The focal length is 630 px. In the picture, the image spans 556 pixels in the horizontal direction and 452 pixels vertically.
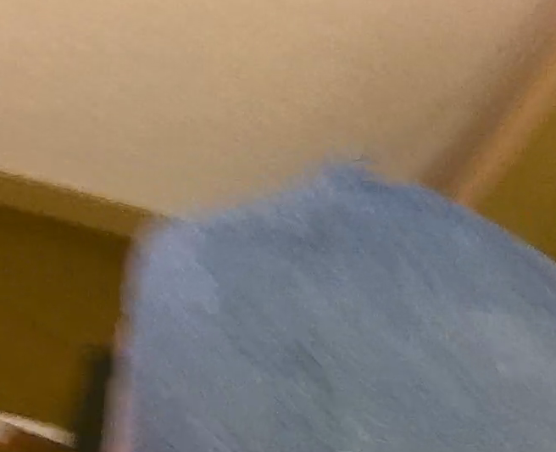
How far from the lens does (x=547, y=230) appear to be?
1.031 meters

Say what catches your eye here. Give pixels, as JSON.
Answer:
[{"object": "folded blue cloth", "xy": [380, 365]}]

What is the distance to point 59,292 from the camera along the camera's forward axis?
3.653 ft

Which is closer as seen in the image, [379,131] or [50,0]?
[50,0]

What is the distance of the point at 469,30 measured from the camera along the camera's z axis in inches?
42.53

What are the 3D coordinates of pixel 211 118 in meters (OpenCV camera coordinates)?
(-0.119, -0.198, 1.150)

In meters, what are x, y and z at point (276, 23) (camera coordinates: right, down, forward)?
(0.002, -0.342, 1.034)

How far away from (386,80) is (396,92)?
3.0 cm

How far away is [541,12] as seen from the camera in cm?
105.8

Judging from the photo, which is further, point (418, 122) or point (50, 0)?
point (418, 122)

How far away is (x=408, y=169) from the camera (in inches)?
50.78

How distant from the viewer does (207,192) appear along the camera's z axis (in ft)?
4.155

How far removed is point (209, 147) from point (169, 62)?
19.6 centimetres

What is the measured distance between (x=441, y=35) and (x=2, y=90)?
0.776 metres

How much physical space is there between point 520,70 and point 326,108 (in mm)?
389

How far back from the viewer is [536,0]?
104.0 centimetres

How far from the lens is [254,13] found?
1.018 metres
